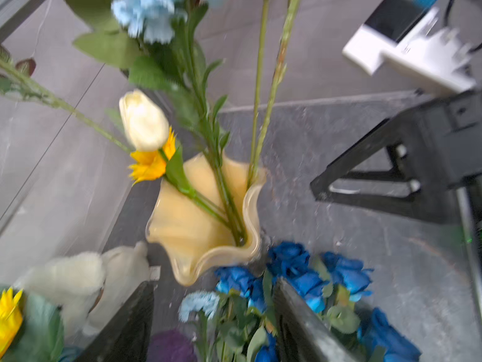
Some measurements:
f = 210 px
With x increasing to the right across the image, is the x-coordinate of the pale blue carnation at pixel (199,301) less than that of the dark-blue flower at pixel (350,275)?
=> Yes
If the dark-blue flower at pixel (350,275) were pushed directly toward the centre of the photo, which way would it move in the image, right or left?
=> Left
